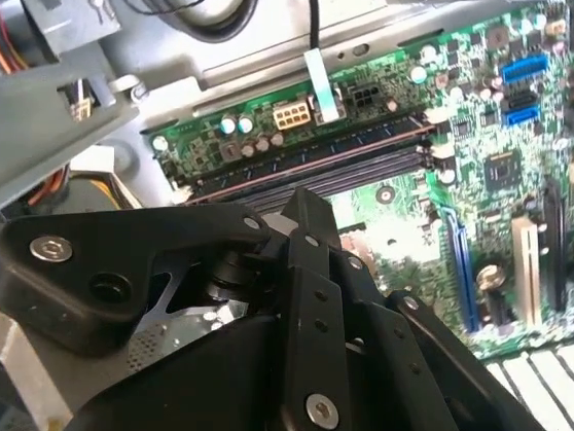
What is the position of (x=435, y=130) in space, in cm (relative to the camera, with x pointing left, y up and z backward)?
(-7.9, 4.5, -21.5)

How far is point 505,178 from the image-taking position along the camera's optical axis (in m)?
0.246

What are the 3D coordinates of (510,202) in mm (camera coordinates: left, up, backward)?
(-141, 8, -253)

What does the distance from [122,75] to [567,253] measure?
1.000 ft

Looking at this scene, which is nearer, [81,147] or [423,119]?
[81,147]

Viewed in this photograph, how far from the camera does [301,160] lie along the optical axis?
214 millimetres

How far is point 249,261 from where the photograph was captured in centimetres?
10.8

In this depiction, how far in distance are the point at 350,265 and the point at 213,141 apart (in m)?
0.145

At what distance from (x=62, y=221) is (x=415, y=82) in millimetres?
196

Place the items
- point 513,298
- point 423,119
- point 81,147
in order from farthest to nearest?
point 513,298, point 423,119, point 81,147

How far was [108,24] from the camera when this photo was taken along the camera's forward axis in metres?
0.171

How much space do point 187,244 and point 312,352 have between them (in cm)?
3.8

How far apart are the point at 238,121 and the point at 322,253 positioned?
0.439 feet

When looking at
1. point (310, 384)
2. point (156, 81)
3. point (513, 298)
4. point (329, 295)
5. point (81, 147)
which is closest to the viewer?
point (310, 384)

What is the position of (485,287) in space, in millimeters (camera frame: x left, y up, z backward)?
(-137, -50, -276)

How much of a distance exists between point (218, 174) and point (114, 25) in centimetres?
9.4

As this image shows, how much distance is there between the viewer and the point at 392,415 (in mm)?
71

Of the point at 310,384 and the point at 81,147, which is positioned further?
the point at 81,147

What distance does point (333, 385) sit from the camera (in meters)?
0.068

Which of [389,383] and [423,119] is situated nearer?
[389,383]

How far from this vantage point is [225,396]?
0.216 feet

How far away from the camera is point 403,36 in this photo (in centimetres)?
22.1

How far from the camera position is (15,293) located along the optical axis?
0.211ft
